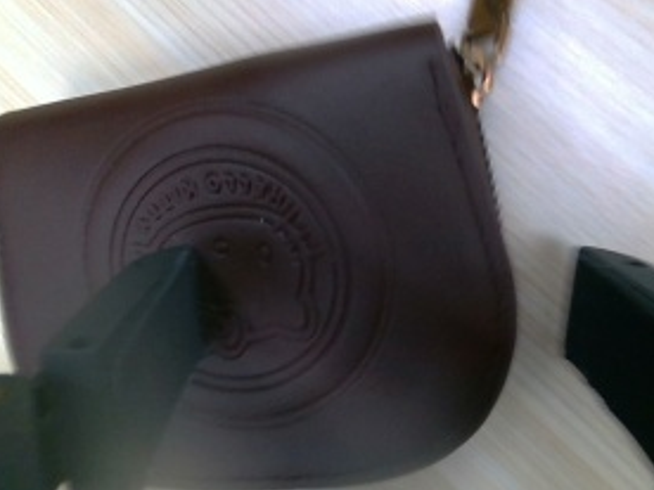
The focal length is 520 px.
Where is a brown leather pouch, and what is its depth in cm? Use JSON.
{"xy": [292, 159], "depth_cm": 8.9}
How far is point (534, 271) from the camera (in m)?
0.113
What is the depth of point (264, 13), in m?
0.113
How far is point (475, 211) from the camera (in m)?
0.086
